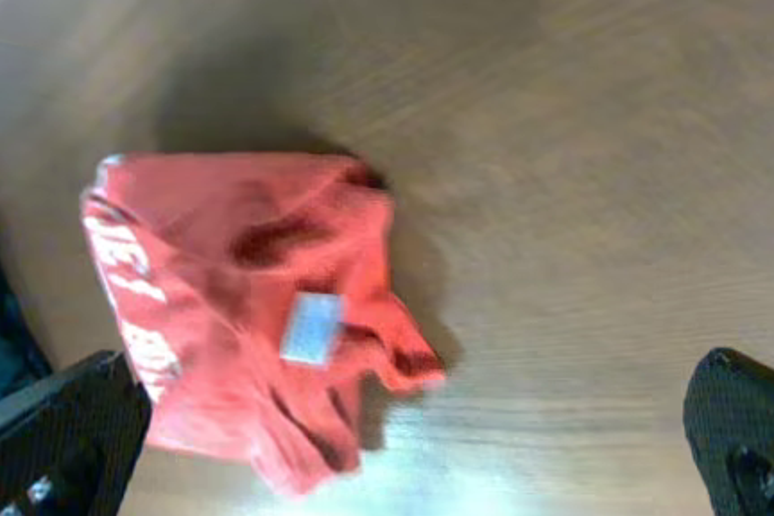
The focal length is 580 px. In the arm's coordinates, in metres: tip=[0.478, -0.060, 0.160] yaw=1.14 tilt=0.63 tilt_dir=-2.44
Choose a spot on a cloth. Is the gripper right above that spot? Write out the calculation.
Cloth: at (226, 232)
Going straight down, the gripper lands at: (653, 265)
Error right in the image ≈ -0.194 m
Error up in the image ≈ 0.003 m
Image right, in the arm's axes = (cos(yaw), sin(yaw)) = (cos(1.14), sin(1.14)) = (0.418, 0.909)
Image up, in the arm's axes = (-sin(yaw), cos(yaw)) = (-0.909, 0.418)
Move = error right × image right + error up × image up = -0.194 × (0.418, 0.909) + 0.003 × (-0.909, 0.418) = (-0.084, -0.175) m
New position = tip + move = (0.478, -0.060) + (-0.084, -0.175) = (0.394, -0.235) m
Length of the move = √((-0.084)² + (-0.175)²) = 0.194 m
Lined up (within 0.02 m)? 0.194 ≥ 0.02, so no
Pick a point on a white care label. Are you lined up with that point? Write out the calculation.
White care label: at (312, 325)
Going straight down, the gripper lands at: (653, 265)
Error right in the image ≈ -0.148 m
Error up in the image ≈ -0.040 m
Image right, in the arm's axes = (cos(yaw), sin(yaw)) = (cos(1.14), sin(1.14)) = (0.418, 0.909)
Image up, in the arm's axes = (-sin(yaw), cos(yaw)) = (-0.909, 0.418)
Move = error right × image right + error up × image up = -0.148 × (0.418, 0.909) + (-0.040) × (-0.909, 0.418) = (-0.026, -0.151) m
New position = tip + move = (0.478, -0.060) + (-0.026, -0.151) = (0.452, -0.211) m
Length of the move = √((-0.026)² + (-0.151)²) = 0.153 m
Lined up (within 0.02 m)? 0.153 ≥ 0.02, so no
